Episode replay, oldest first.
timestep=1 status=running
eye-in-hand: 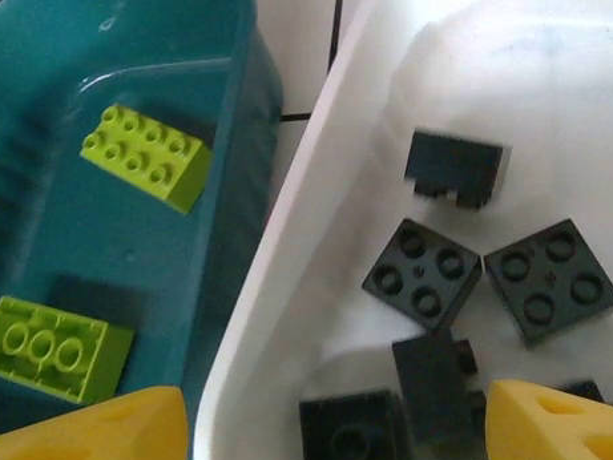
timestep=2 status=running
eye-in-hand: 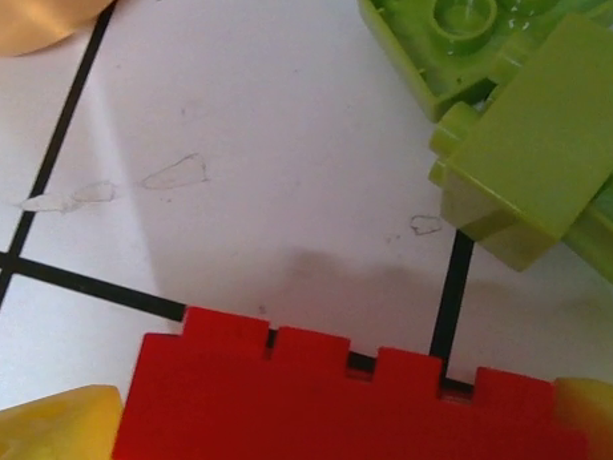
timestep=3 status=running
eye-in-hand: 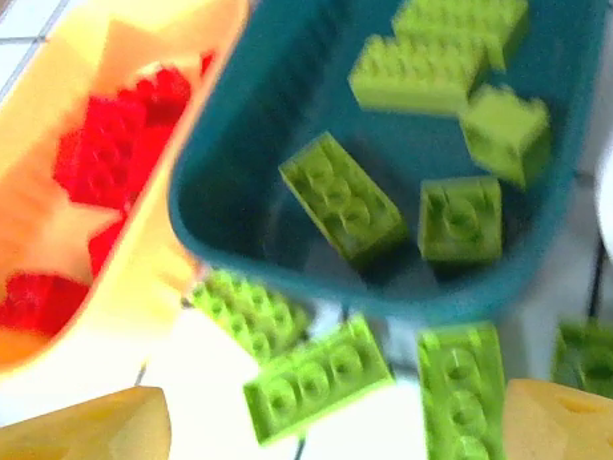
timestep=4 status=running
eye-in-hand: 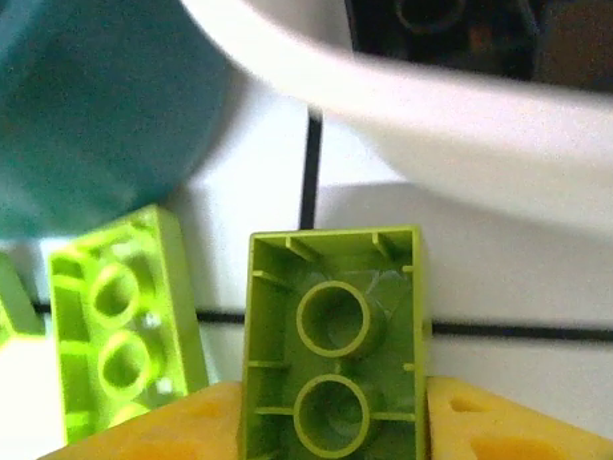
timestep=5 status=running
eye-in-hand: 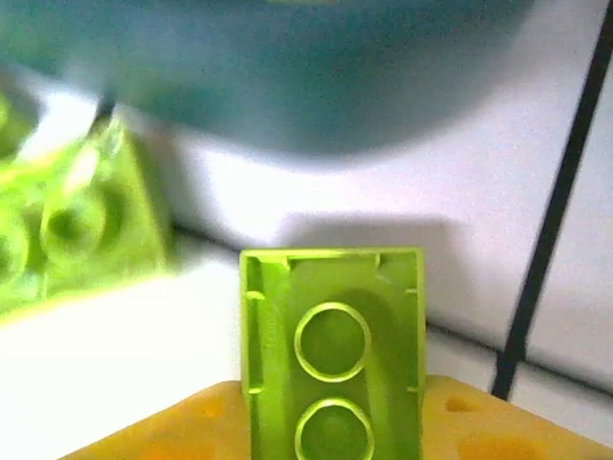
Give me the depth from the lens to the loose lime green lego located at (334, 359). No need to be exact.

4 inches

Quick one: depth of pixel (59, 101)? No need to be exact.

5 inches

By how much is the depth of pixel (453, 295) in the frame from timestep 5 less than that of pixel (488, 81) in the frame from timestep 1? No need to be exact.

5 inches

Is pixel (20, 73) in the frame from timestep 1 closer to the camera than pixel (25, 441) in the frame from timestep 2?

No

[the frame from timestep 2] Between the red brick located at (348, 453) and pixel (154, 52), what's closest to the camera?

The red brick located at (348, 453)

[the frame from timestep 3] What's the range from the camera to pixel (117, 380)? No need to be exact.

11 inches

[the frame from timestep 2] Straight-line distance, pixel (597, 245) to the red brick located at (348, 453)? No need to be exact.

2 inches

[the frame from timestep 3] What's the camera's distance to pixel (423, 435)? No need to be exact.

8 inches

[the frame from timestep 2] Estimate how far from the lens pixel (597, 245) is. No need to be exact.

3 inches

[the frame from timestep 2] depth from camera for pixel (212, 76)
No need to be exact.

5 inches

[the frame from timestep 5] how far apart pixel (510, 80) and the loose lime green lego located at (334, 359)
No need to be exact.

3 inches

